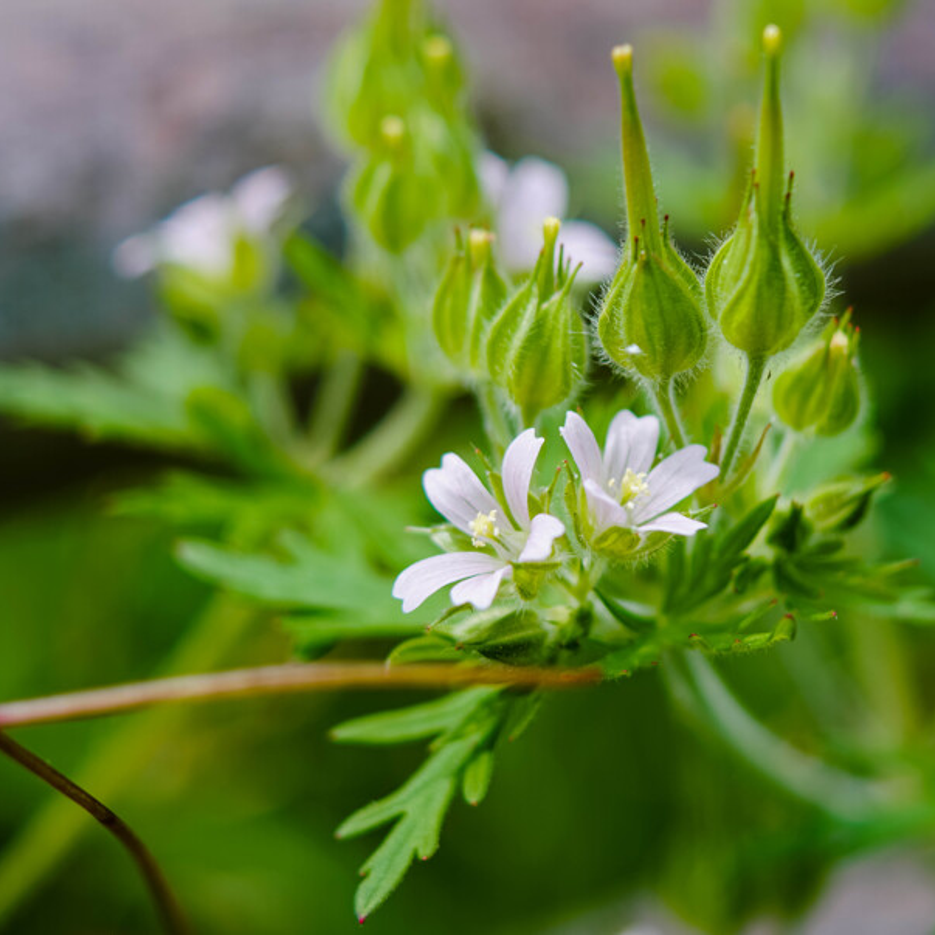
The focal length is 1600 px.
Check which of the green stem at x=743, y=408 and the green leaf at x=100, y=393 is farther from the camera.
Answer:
the green leaf
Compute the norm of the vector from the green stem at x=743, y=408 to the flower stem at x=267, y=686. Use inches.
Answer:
1.2 inches
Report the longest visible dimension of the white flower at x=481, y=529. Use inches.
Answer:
0.4 inches
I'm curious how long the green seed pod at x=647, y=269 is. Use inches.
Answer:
0.7 inches
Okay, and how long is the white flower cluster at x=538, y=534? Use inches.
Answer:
0.7 inches
